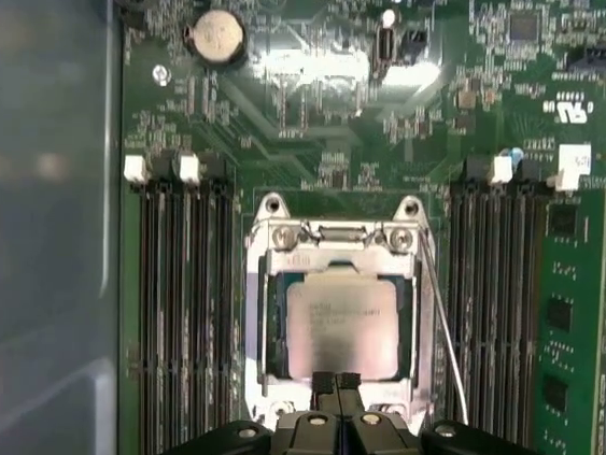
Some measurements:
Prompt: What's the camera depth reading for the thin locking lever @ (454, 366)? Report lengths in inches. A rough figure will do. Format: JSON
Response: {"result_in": 7}

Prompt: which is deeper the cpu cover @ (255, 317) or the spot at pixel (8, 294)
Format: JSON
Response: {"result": "cpu cover @ (255, 317)"}

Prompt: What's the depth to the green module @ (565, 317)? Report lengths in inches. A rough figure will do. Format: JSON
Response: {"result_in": 6}

